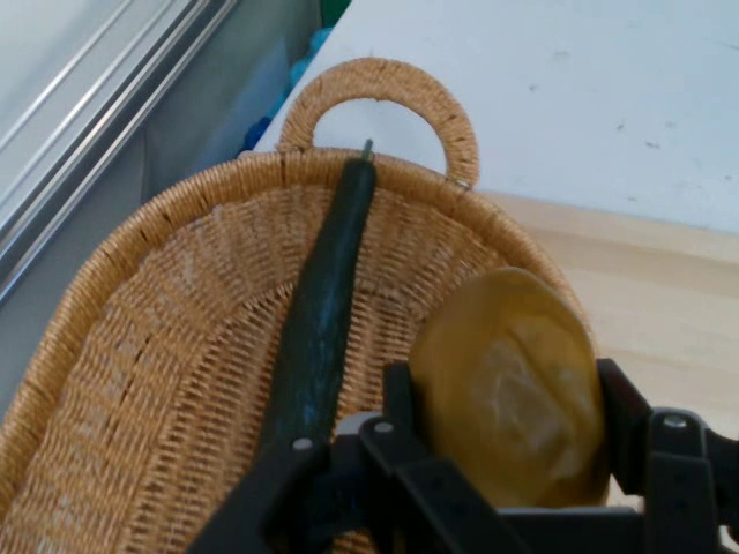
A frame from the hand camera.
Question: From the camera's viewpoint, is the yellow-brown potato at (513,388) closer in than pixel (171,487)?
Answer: yes

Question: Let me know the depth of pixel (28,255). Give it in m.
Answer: ~0.510 m

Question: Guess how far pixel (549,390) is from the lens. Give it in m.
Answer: ~0.156 m

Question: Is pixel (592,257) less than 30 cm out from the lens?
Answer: no

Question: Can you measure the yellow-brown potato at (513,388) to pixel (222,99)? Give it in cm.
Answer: ~72.0 cm

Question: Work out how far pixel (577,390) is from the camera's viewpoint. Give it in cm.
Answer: ~15.8 cm

